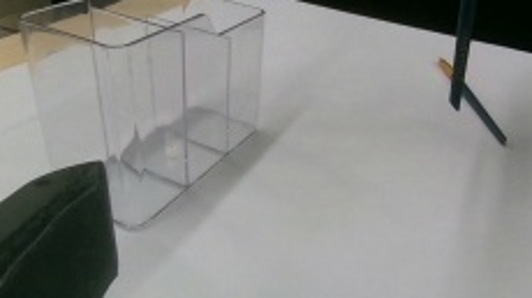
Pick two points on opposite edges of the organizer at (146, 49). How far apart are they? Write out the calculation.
Actual span ≈ 12.8 cm
Edges: (41, 128), (259, 74)
Span in the image = √((259 - 41)² + (128 - 74)²) = 225 px
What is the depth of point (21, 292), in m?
0.06
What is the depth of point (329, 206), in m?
0.29
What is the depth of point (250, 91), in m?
0.32
